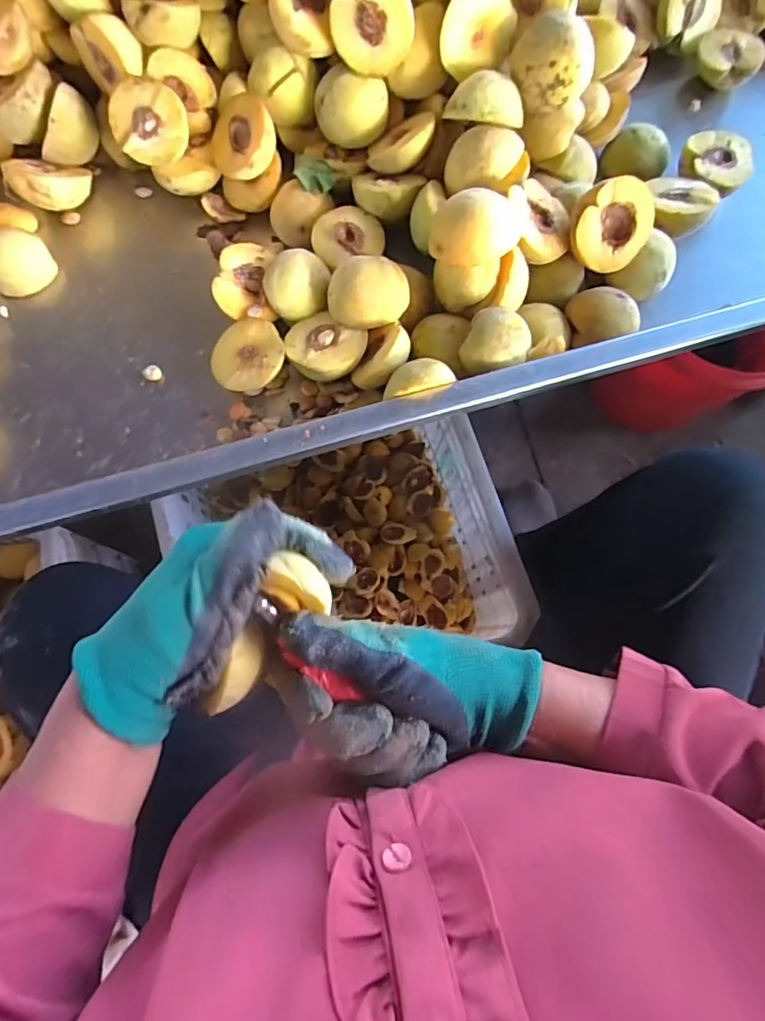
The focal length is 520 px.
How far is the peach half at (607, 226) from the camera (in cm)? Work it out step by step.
Edges: (612, 178), (612, 274)
Real span ≈ 8.2 cm
Span in the image = 274 - 178 = 96 px
Depth = focal length × real span / span in the image = 520 × 8.2 / 96 = 44.4 cm
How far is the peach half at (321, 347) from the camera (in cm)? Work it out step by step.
Edges: (284, 344), (367, 344)
Real span ≈ 7.1 cm
Span in the image = 367 - 284 = 83 px
Depth = focal length × real span / span in the image = 520 × 7.1 / 83 = 44.5 cm
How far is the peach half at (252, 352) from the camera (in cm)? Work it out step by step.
Edges: (248, 318), (248, 395)
Real span ≈ 6.7 cm
Span in the image = 395 - 318 = 77 px
Depth = focal length × real span / span in the image = 520 × 6.7 / 77 = 45.2 cm
